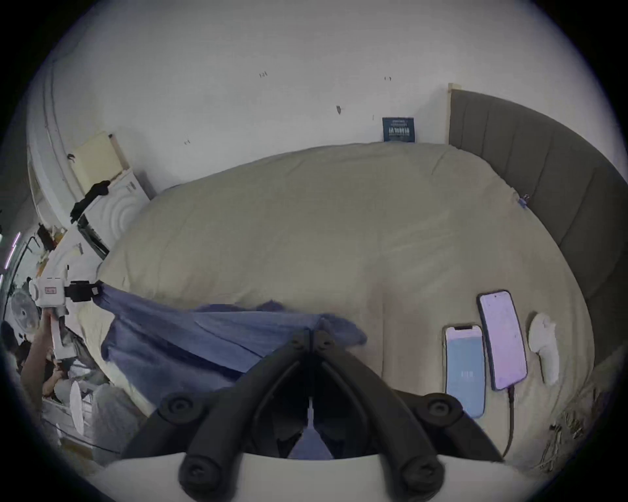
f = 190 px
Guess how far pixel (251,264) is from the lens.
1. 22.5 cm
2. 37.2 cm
2.
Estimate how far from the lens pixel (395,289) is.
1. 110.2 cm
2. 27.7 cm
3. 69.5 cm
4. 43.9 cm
2.
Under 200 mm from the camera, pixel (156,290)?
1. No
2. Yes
1.
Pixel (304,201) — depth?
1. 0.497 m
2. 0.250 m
1.
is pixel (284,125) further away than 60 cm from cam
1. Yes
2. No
1.
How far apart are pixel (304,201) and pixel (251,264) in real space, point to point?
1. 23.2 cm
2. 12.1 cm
1.
